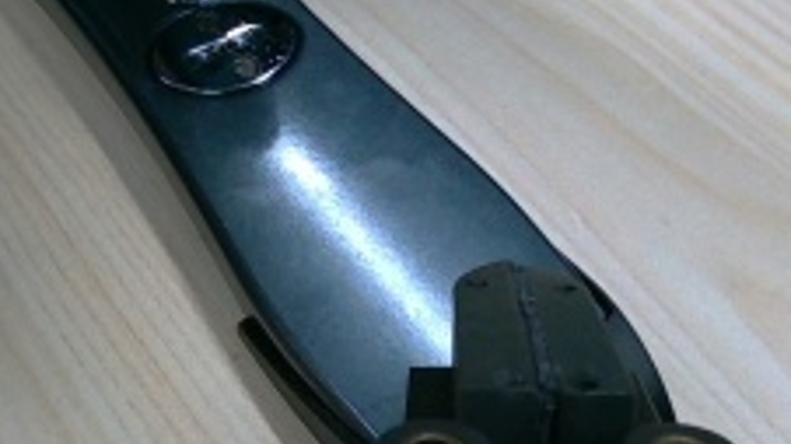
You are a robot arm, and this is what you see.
If I'm looking through this camera, how far away is the metal anvil? Reply in plain English.

14.5 centimeters, roughly.

Let's figure out how wide the metal anvil is. Reply in plain English.

Maybe 2.6 centimeters.

